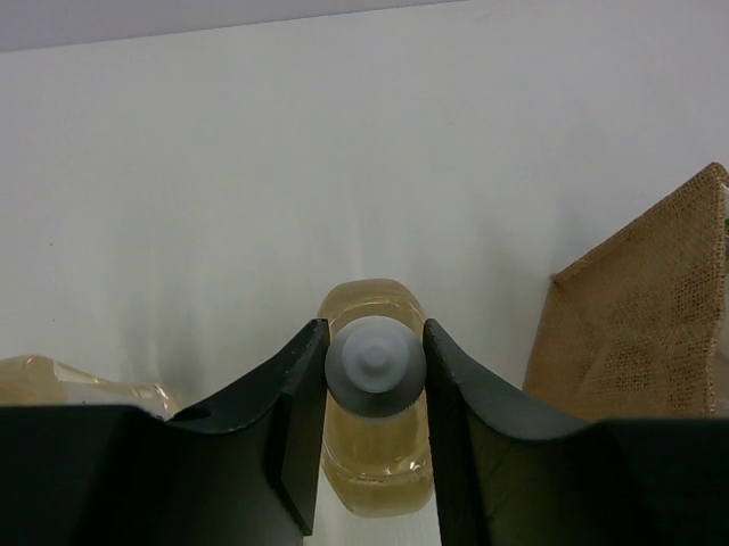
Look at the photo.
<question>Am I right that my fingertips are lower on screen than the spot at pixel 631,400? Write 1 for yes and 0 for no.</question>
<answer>0</answer>
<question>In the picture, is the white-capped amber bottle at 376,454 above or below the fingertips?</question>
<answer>below</answer>
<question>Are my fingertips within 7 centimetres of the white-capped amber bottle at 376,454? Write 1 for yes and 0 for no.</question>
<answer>1</answer>
